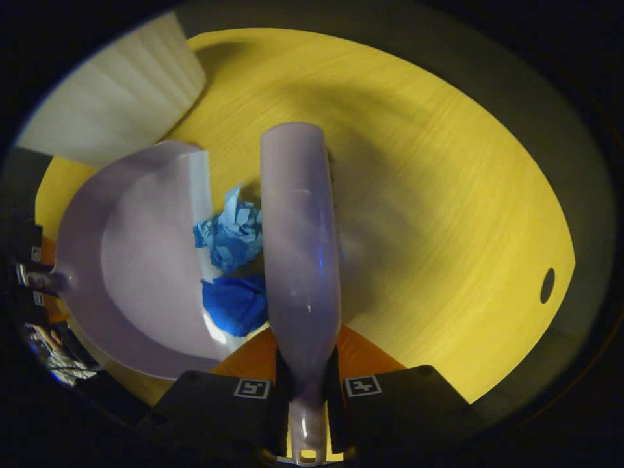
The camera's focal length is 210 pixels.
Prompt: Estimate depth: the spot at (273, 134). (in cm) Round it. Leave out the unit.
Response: 11

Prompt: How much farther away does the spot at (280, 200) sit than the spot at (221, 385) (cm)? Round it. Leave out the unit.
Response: 5

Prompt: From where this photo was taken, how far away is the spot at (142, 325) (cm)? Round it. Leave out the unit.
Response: 16

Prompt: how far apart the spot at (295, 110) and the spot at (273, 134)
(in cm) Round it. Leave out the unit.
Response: 7

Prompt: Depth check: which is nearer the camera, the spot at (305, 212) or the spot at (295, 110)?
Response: spot at (305, 212)

